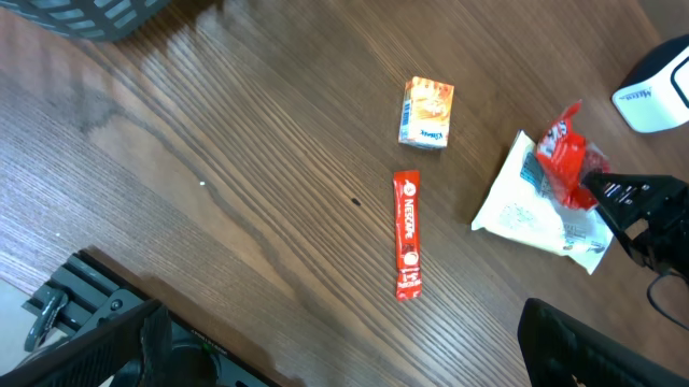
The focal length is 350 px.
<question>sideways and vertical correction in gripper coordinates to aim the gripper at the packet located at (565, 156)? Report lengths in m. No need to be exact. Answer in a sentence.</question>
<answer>To line the gripper up with the packet located at (565, 156) in its own frame, it should move 0.25 m right and 0.06 m down.</answer>
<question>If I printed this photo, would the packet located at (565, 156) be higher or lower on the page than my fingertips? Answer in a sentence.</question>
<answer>The packet located at (565, 156) is higher in the photo.</answer>
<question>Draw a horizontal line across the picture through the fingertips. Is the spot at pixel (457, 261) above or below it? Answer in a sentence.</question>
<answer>In the picture, the spot at pixel (457, 261) is above the fingertips.</answer>
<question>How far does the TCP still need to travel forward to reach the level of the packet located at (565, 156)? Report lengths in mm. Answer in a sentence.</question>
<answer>Along where the gripper points, the separation between its tips and the packet located at (565, 156) is 309 mm.</answer>
